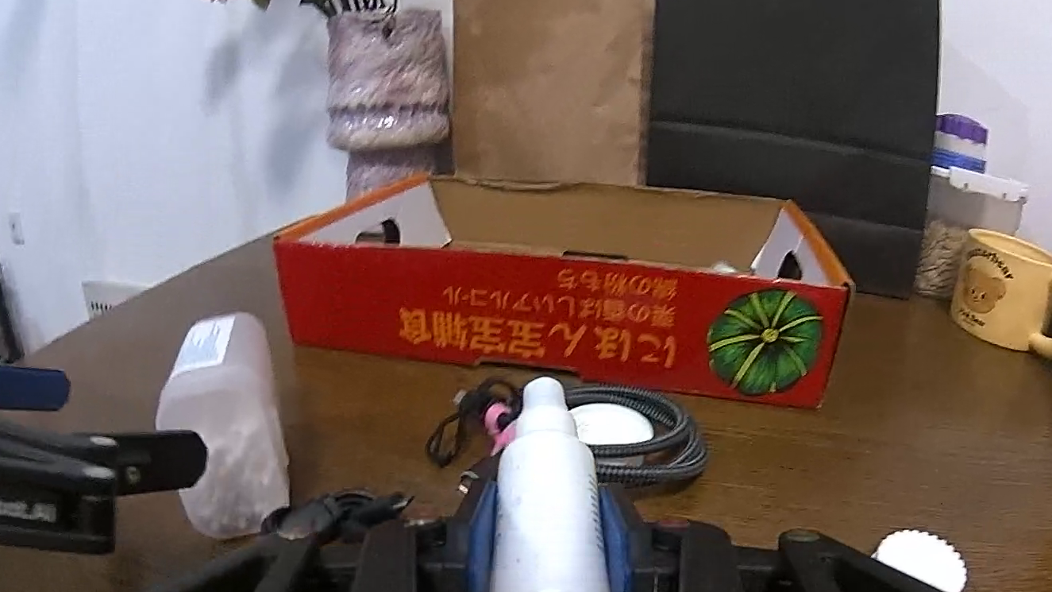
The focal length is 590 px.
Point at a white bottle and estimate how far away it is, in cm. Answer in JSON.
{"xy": [549, 579], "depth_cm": 10.2}
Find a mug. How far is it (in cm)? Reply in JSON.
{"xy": [1007, 278], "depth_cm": 35.7}
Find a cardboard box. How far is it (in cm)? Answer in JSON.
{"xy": [597, 281], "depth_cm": 29.1}
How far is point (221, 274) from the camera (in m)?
0.503
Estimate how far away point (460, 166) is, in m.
0.615
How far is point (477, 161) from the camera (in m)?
0.600
